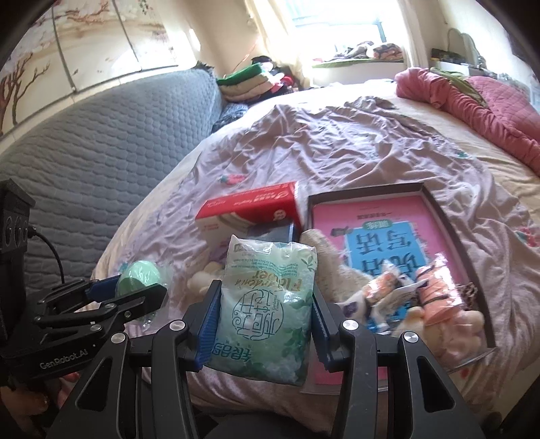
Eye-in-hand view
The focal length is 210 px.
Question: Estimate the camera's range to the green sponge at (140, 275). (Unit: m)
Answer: about 0.135 m

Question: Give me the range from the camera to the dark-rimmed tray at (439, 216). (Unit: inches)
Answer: about 9.7 in

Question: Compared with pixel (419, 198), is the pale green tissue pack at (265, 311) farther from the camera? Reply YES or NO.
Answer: NO

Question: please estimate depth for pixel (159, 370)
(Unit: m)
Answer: about 0.050 m

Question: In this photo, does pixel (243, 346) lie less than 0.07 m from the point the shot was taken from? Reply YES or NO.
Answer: NO

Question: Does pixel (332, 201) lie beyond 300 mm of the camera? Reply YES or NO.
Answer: YES

